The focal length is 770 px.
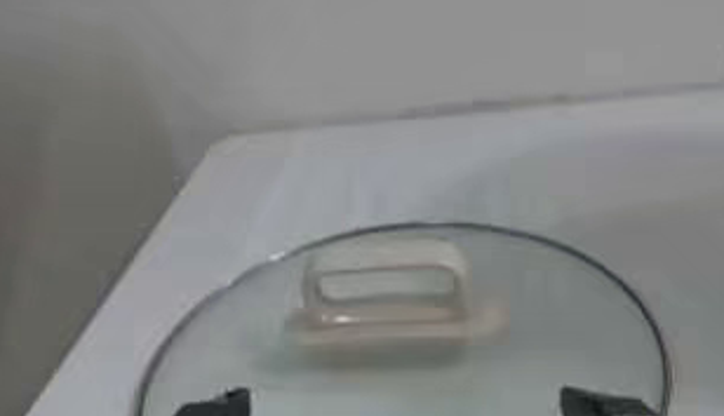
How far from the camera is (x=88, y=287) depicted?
890 millimetres

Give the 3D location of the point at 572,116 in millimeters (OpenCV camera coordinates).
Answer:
(187, -81, 687)

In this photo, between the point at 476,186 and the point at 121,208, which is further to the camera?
the point at 121,208

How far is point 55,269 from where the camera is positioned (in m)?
0.882

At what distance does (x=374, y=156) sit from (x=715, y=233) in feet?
0.948

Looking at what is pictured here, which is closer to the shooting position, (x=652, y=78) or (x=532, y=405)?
(x=532, y=405)

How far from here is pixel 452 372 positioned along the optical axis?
1.344 ft

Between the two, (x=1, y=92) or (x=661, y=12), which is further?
(x=1, y=92)

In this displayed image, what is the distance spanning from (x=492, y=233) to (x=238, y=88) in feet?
1.102

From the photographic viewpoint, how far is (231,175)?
26.91 inches

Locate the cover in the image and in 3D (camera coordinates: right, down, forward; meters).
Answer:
[403,334], at (0.022, 0.067, 0.408)

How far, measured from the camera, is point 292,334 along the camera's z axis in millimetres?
420

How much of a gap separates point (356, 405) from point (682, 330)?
18.1 centimetres

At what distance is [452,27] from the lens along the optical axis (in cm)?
70.1

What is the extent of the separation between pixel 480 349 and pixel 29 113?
0.576 metres

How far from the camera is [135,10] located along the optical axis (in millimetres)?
729

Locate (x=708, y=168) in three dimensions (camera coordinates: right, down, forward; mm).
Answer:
(256, -29, 567)

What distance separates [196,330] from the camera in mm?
480
